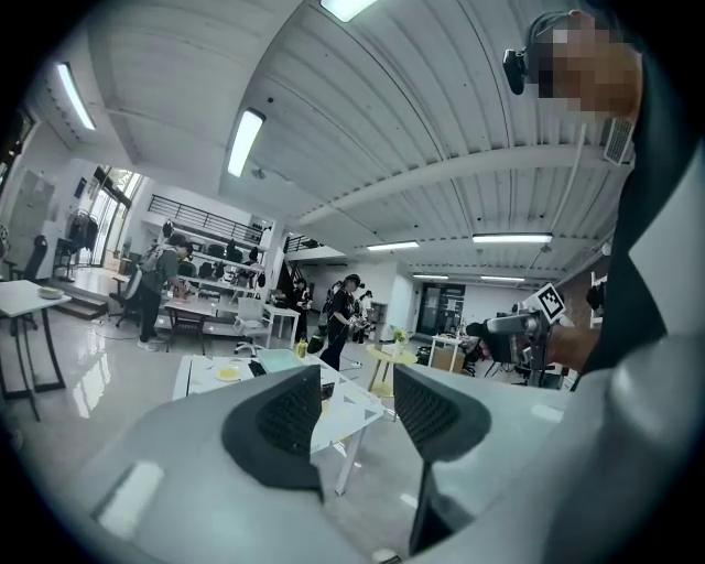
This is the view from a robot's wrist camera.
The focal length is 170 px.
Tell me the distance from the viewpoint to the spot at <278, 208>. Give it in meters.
Approx. 3.39 m.
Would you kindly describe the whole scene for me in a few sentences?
This is a wide, fisheye view of a spacious indoor room with a white ribbed ceiling, long lights and a glossy floor. Several people are standing among tables, chairs and shelves, and a person with a blurred face is close by on the right. Two dark gripper fingers reach into the foreground, with a white table just beyond them.
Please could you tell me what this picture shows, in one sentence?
The picture shows a gripper's view of a large, bright workspace where people are standing around tables and equipment.
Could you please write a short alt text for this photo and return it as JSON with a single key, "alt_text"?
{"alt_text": "Fisheye view past two dark gripper fingers into a bright workshop with white tables and several people standing."}
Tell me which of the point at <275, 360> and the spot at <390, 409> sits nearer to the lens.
The point at <275, 360>.
